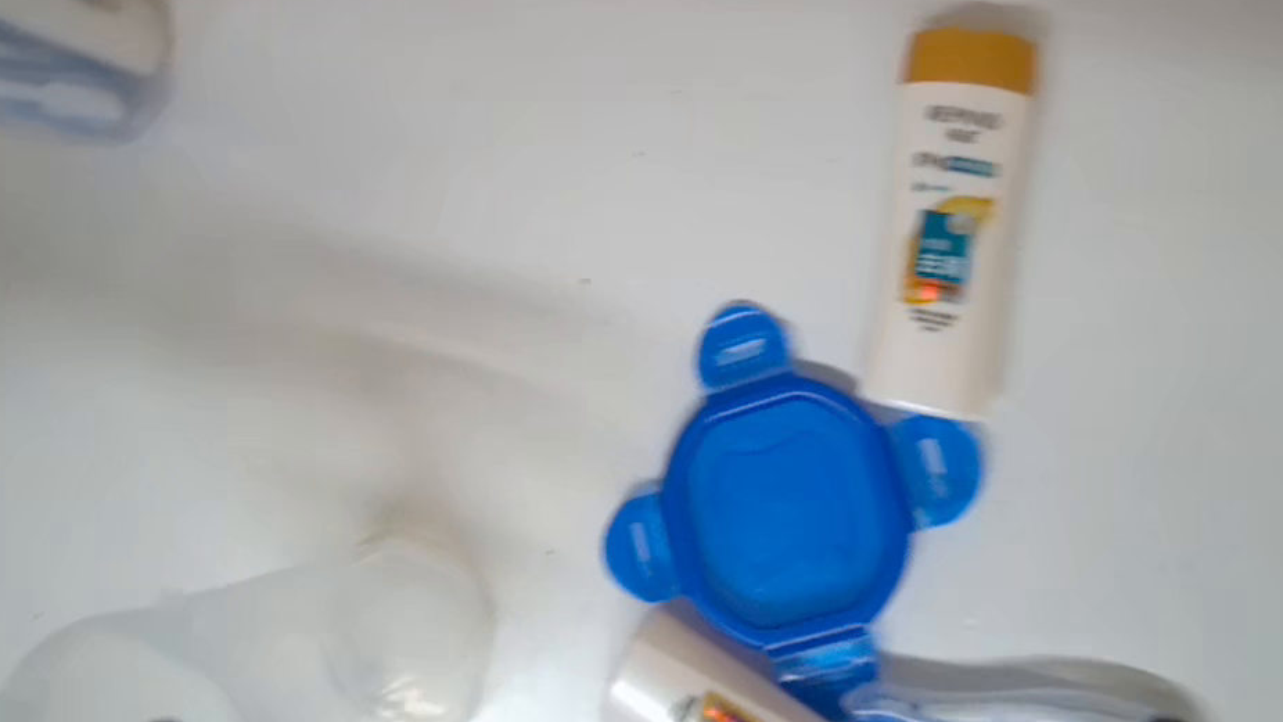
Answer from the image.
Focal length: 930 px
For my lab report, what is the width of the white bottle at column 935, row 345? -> Somewhere near 4.1 centimetres.
